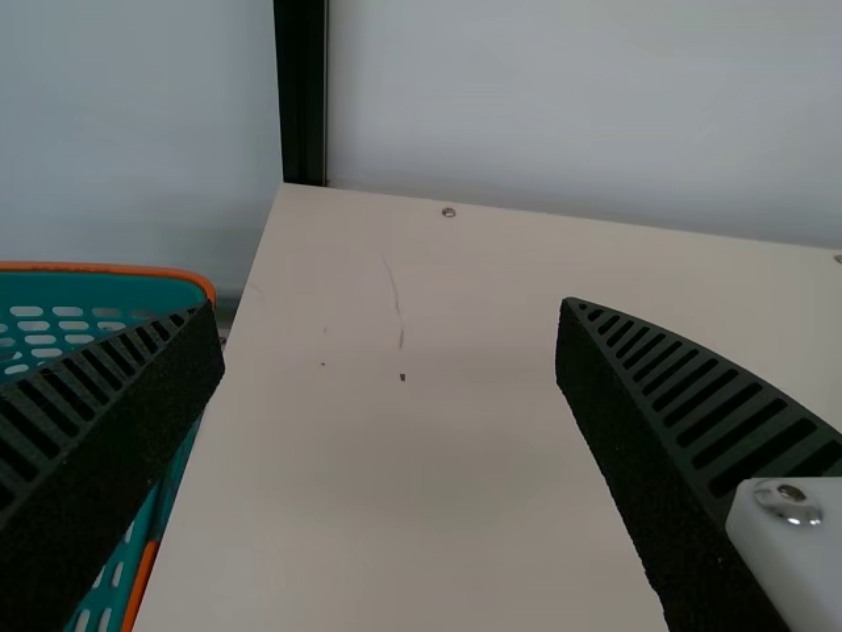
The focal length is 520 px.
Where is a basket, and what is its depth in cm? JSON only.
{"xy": [57, 306], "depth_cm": 47.5}
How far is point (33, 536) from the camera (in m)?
0.07
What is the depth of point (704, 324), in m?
0.46
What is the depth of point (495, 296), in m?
0.44
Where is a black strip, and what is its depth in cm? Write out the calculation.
Pixel: (299, 138)
Opposite edges: (279, 92), (325, 92)
Size in pixels = 325 − 279 = 46 px
True size ≈ 4.0 cm
Distance = focal length × true size / size in pixels = 520 × 4.0 / 46 = 45.2 cm
